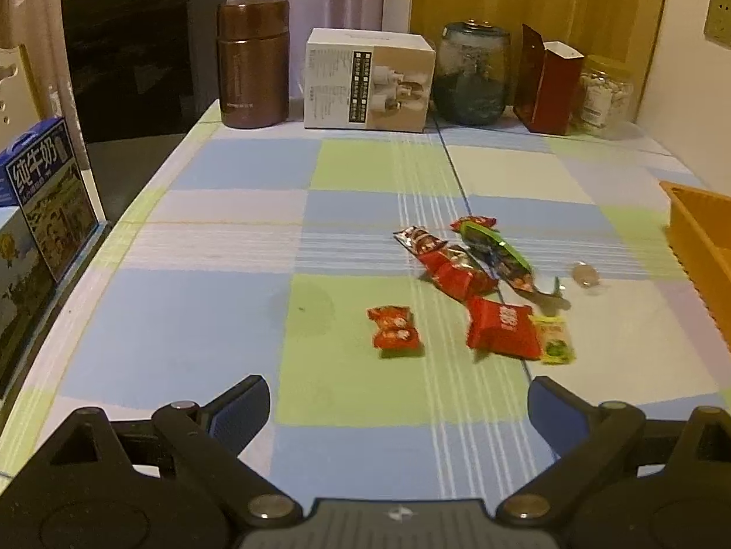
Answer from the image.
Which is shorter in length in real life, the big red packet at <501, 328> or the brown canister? the big red packet
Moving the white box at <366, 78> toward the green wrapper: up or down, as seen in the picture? down
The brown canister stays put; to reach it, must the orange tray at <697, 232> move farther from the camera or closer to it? farther
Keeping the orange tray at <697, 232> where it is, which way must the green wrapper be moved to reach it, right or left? right
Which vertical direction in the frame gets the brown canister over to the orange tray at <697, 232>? down
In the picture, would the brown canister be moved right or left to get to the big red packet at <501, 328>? right
